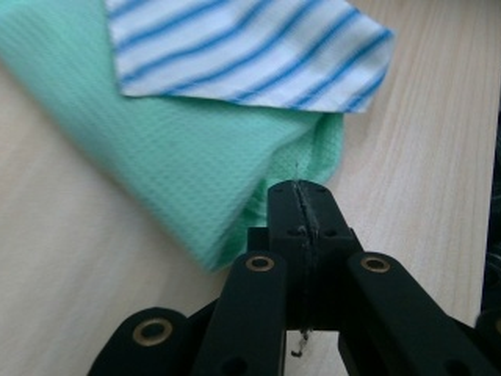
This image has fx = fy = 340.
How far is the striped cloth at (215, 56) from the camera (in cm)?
15.5
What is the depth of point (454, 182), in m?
0.161
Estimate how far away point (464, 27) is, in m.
0.202
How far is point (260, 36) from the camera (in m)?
0.161
